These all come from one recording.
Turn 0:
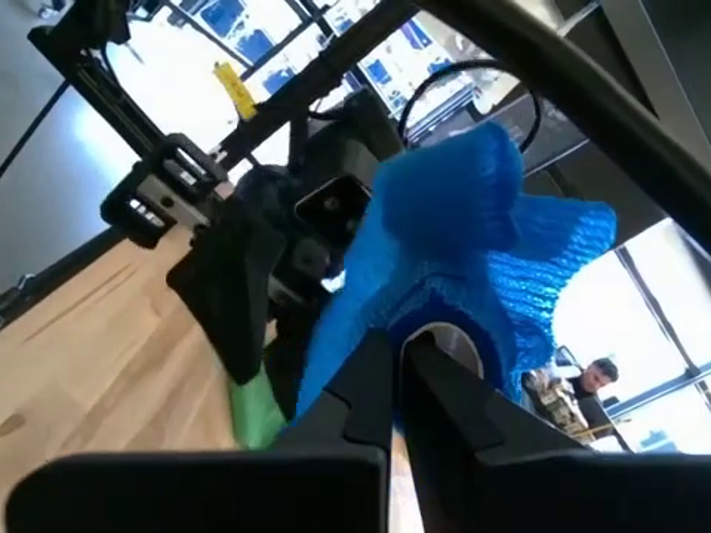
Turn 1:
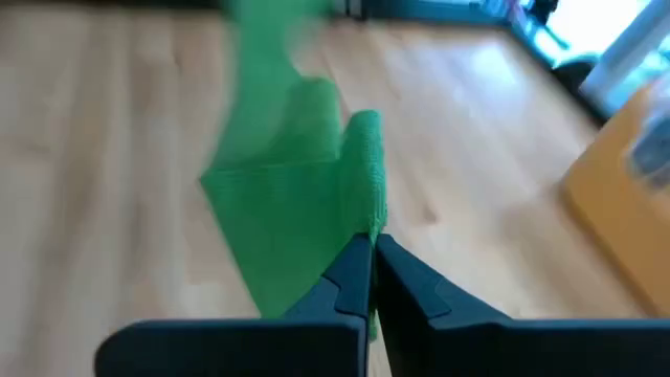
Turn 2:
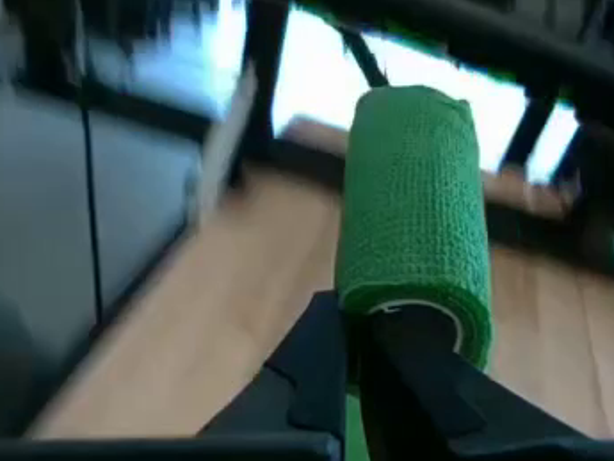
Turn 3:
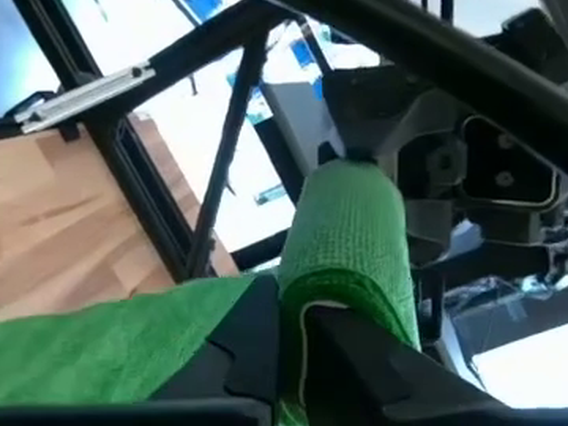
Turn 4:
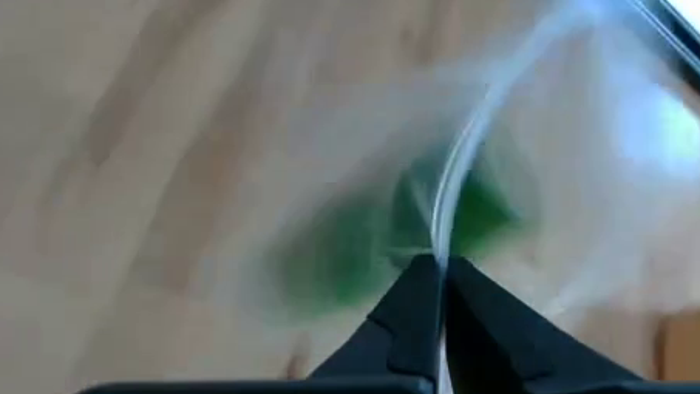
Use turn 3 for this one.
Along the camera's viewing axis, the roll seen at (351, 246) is 10.3 cm out.
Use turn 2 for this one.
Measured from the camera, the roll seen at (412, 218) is 10.8 cm away.
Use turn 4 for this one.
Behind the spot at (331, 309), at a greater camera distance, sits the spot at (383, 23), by 7.7 cm.
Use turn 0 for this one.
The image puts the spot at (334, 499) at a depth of 3.5 cm.
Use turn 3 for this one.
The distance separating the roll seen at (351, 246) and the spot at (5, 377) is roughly 30.0 cm.
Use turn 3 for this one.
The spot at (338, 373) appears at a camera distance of 7.3 cm.
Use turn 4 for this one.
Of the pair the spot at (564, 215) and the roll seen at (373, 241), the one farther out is the spot at (564, 215).
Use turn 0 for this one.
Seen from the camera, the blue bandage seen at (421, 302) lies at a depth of 10.2 cm.
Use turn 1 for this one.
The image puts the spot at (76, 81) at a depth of 31.1 cm.
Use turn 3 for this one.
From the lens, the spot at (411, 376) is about 6.6 cm away.
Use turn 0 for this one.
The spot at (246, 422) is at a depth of 54.5 cm.
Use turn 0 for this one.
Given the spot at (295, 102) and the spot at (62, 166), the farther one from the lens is the spot at (62, 166).
